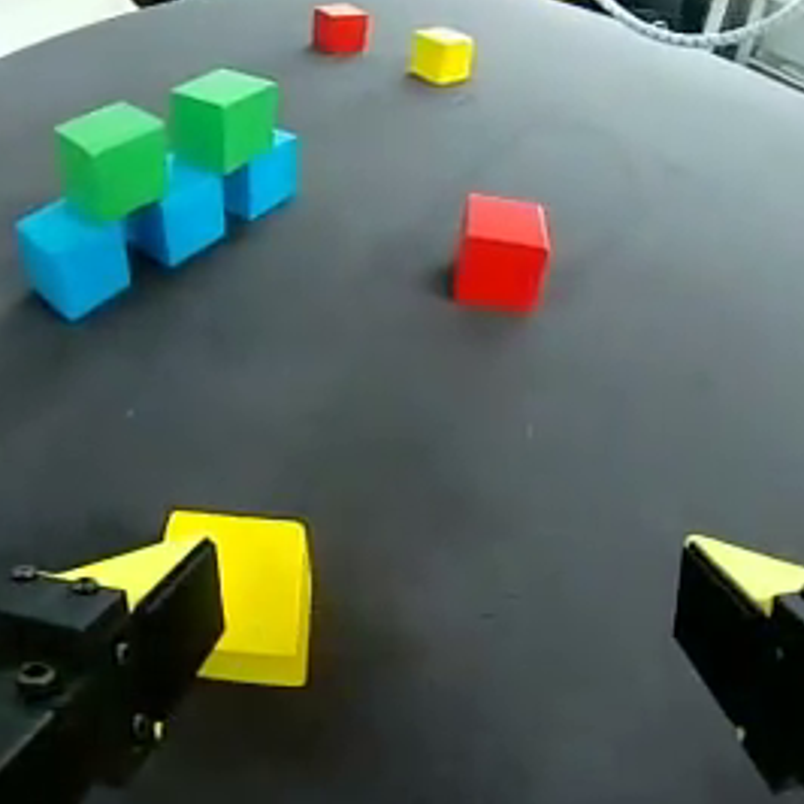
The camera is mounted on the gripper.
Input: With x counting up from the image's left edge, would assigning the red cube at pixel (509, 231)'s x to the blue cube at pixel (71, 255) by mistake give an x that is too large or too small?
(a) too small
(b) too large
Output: (b) too large
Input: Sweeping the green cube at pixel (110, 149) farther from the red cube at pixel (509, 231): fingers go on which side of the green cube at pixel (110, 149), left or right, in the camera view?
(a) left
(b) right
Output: (b) right
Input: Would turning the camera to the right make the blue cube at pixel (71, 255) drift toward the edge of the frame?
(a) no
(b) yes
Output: (b) yes
